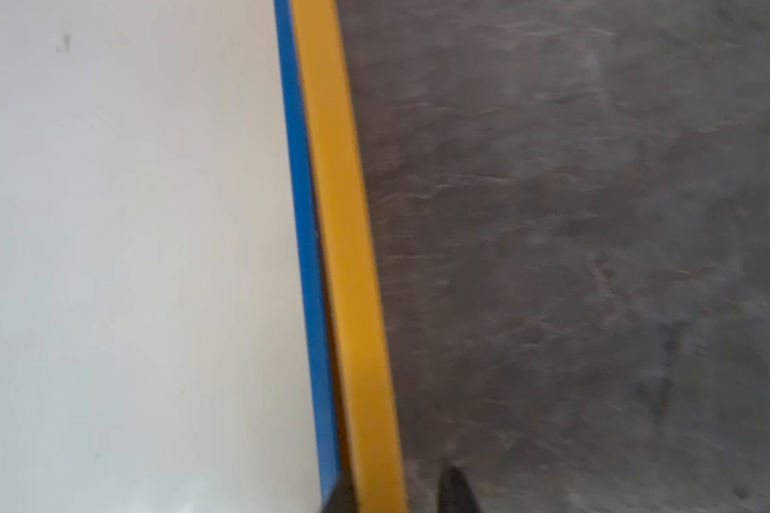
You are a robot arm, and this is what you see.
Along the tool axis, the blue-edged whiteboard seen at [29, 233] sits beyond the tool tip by 7 cm.
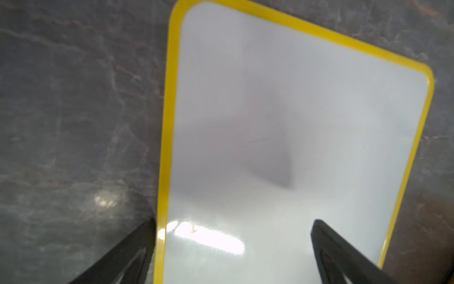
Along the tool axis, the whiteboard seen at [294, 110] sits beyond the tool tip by 4 cm.
